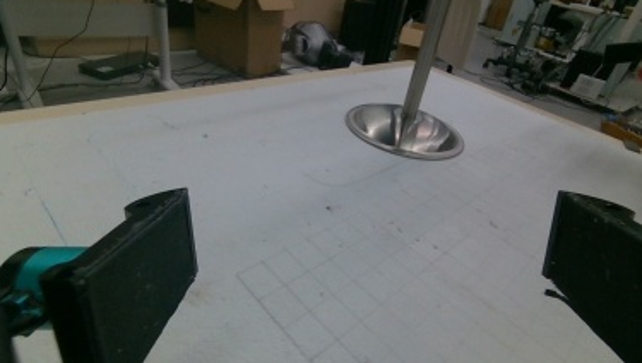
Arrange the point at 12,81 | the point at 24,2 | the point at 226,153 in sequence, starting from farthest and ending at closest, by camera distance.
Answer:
1. the point at 12,81
2. the point at 24,2
3. the point at 226,153

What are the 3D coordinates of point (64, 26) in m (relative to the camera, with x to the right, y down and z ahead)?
(-1.068, -0.645, 1.575)

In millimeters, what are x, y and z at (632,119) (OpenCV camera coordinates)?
(2405, -483, 2773)

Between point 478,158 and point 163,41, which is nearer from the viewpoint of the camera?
point 478,158

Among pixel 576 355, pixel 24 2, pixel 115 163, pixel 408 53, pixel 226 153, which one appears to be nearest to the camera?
pixel 576 355

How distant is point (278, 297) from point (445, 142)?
304 mm

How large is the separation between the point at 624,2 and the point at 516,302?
14.967 ft

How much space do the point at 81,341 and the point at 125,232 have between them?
0.019 m

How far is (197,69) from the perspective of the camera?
7.244 ft

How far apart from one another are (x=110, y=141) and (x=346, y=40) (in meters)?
2.826

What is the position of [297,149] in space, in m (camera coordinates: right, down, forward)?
(-0.024, -0.032, 0.381)

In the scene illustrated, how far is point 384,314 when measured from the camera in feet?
0.738

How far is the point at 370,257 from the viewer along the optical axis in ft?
0.869

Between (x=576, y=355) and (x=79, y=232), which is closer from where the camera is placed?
(x=576, y=355)

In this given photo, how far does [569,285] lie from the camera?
8.5cm

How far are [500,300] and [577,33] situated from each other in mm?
4074

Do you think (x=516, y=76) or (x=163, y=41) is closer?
(x=163, y=41)

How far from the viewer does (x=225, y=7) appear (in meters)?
2.096

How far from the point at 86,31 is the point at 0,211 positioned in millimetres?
1717

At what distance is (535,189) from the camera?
39.0 centimetres

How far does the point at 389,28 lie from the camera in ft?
5.678

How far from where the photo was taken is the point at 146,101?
42.1cm

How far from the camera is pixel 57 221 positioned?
0.248 metres
